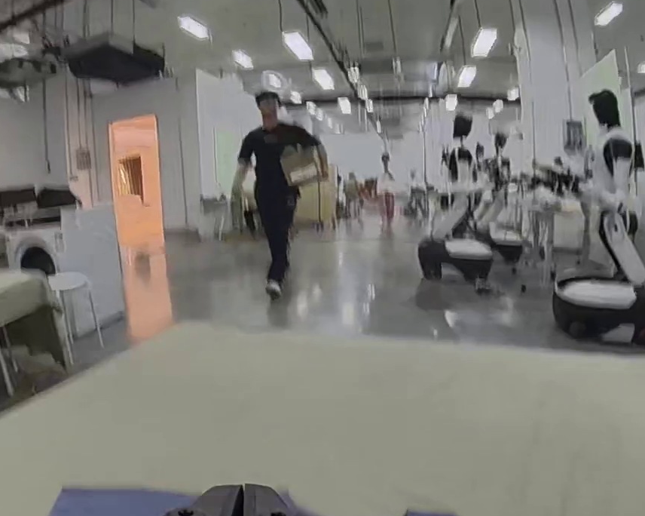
sensor-to-point at 1,236 distance ... 2.33 metres.
deeper object, the point at 1,332 vs the point at 184,367 ... The point at 1,332.
the point at 11,388 camera depth ... 1.61 metres.
the point at 67,201 camera range ... 2.70 metres.
depth of the point at 229,330 ... 1.25 metres.
range to the point at 31,329 ... 1.74 metres.
the point at 11,388 distance from the point at 229,330 ... 1.31 metres.
